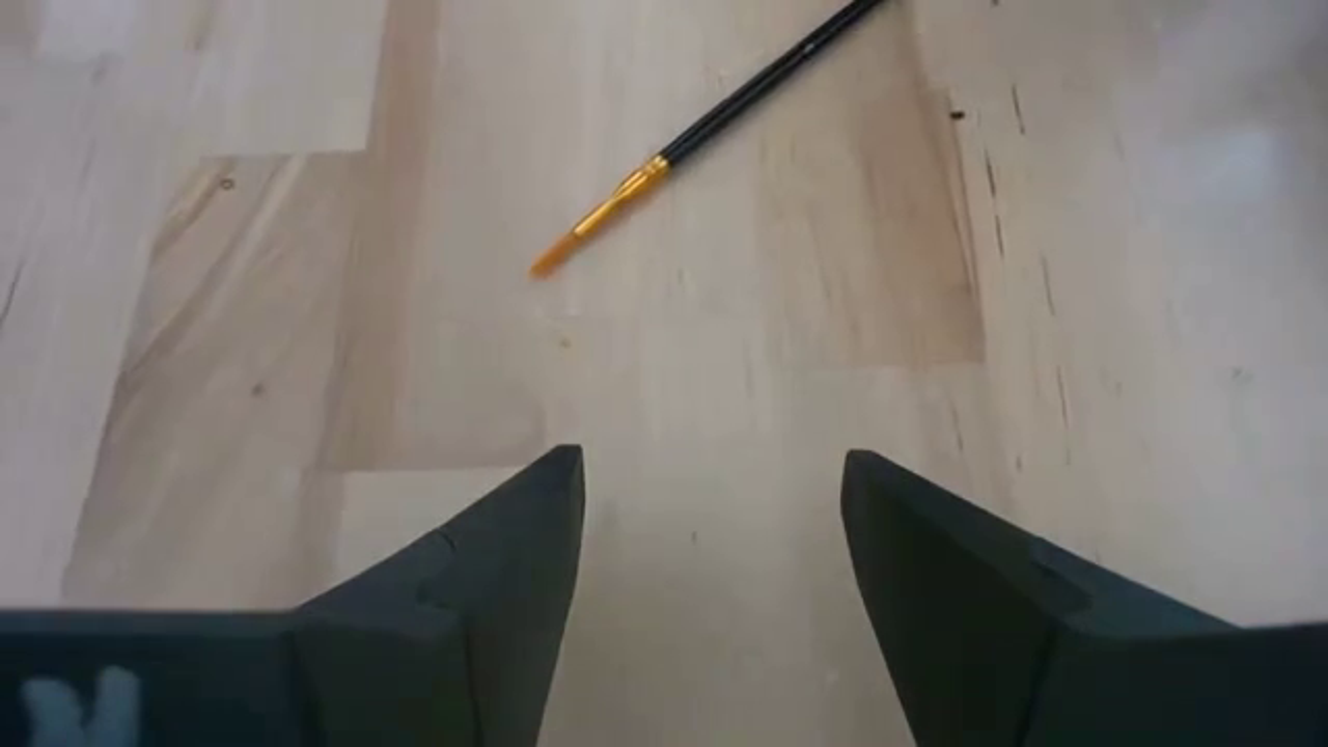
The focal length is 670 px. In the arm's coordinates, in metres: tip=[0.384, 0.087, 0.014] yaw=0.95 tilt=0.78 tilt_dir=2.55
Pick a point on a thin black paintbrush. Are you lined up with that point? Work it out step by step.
Thin black paintbrush: at (799, 54)
Going straight down, the gripper lands at: (716, 521)
Offset right in the image: about 0.023 m
Offset up in the image: about 0.115 m
Image right, in the arm's axes = (cos(yaw), sin(yaw)) = (cos(0.95), sin(0.95)) = (0.582, 0.813)
Image up, in the arm's axes = (-sin(yaw), cos(yaw)) = (-0.813, 0.582)
Move = offset right * image right + offset up * image up = 0.023 * (0.582, 0.813) + 0.115 * (-0.813, 0.582) = (-0.080, 0.086) m
New position = tip + move = (0.384, 0.087) + (-0.080, 0.086) = (0.304, 0.173) m
Length of the move = sqrt((-0.080)^2 + 0.086^2) = 0.117 m
Lined up (within 0.02 m)? 0.117 >= 0.02, so no
